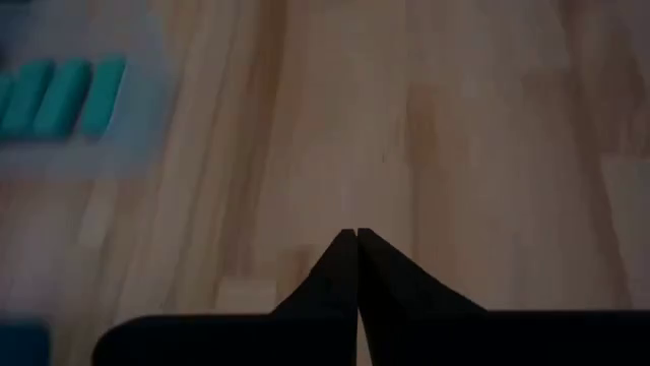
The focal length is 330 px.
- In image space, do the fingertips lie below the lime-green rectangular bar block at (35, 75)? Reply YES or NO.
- YES.
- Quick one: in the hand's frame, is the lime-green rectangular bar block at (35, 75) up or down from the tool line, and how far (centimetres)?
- It's 4.9 centimetres up in the gripper's frame.
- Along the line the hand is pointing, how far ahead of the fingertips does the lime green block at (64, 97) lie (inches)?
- Still 7.8 inches.
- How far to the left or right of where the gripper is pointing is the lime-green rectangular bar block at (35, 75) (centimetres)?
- 27.5 centimetres left.
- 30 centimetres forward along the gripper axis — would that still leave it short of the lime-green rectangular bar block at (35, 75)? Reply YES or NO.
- NO
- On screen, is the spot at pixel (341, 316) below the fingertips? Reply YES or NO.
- YES.
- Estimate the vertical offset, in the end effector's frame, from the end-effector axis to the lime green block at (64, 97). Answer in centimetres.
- Move 3.1 centimetres up.
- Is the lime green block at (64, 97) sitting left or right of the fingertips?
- left
